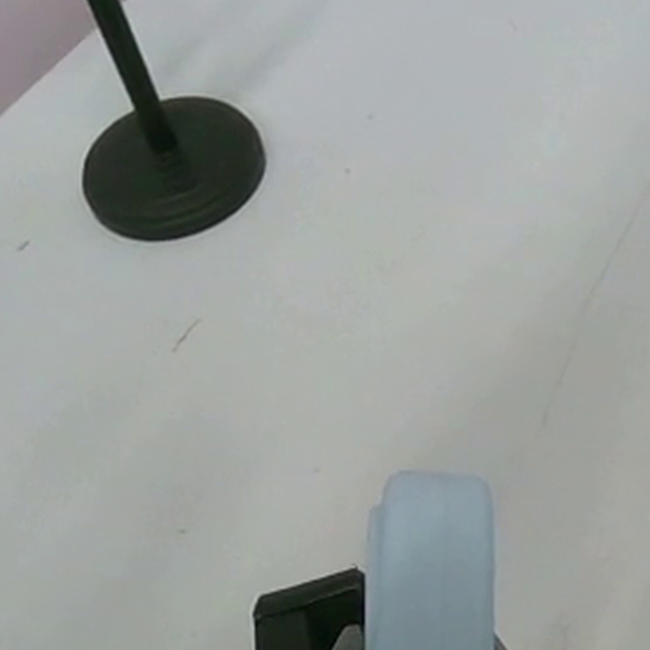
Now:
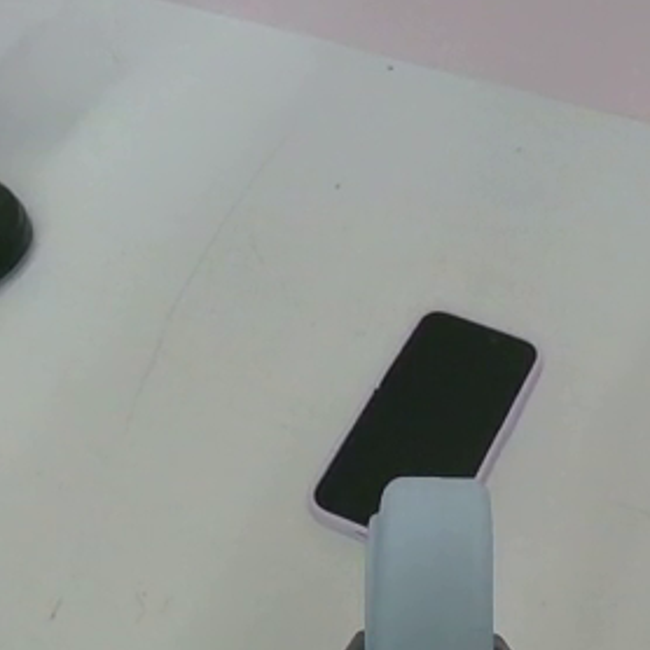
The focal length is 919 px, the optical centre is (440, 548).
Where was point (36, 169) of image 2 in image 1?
[435, 144]
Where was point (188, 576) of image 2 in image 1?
[616, 611]
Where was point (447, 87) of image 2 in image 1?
out of view
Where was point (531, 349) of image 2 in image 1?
out of view
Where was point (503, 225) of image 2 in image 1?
out of view
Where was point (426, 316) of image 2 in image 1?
out of view
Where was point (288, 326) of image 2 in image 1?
out of view
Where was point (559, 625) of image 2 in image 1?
out of view
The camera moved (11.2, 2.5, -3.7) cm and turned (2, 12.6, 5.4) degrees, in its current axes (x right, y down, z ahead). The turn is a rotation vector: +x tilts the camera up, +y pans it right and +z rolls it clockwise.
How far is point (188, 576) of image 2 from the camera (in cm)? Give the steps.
Same point in image 1: (616, 611)
Lens distortion: small
With the camera's turn undone = (616, 611) rotated by (-2, -12.6, -5.4) degrees = (419, 635)
Shift in x = 419 - 188 = 231 px
Pixels from centre = 419 - 440 = -21 px
Depth = (focal length * move right - pixels from centre * move ahead) / shift = (919 * 11.2 - (-21) * (-3.7)) / 231 = (10292.8 - 77.7) / 231 = 10215.1 / 231 = 44.2 cm
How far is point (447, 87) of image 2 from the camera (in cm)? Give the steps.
Same point in image 1: out of view, so can't triangulate
Depth by eye: about 62.8 cm
